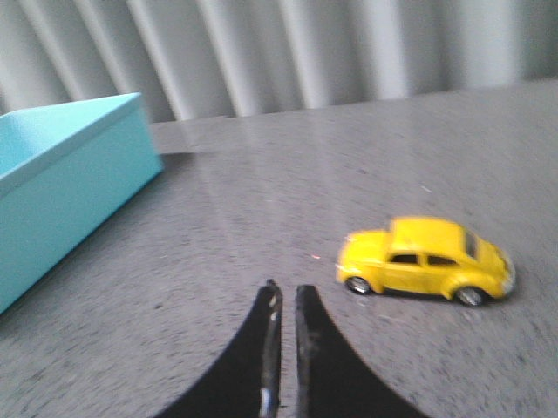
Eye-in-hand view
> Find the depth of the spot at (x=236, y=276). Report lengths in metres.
Looks like 0.341 m.
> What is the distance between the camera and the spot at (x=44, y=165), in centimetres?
The camera is 40.3 cm from the spot at (x=44, y=165).
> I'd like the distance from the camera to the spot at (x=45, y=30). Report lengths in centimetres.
Maybe 74.1 cm.
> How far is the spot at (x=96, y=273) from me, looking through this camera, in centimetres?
Maybe 39.0 cm.
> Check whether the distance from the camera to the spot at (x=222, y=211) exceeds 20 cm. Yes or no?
Yes.
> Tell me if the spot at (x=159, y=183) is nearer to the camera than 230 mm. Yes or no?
No.
